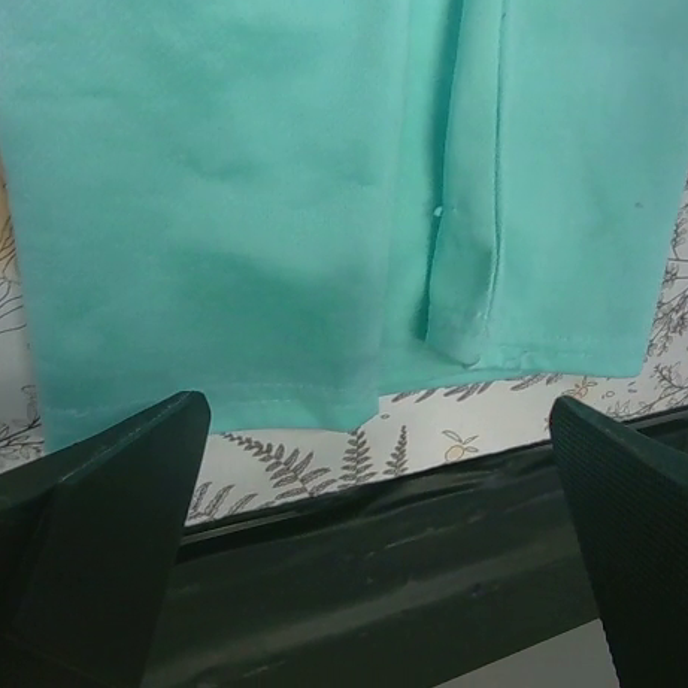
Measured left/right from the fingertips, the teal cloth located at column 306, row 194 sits 2.0 cm left.
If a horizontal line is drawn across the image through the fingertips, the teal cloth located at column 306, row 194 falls above it.
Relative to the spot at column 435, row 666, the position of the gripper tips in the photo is higher.
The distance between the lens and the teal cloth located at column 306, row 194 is 17.2 cm.
